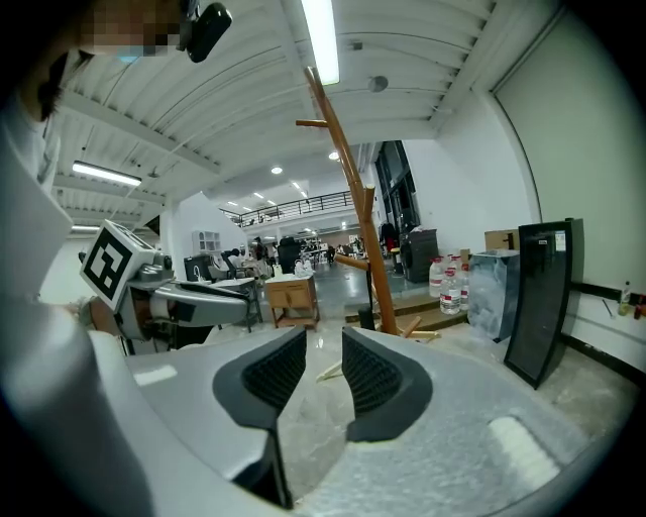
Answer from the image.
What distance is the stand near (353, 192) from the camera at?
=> 0.3 m
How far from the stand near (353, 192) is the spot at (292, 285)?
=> 1.7 m
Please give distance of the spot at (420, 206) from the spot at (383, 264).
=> 3.4 m
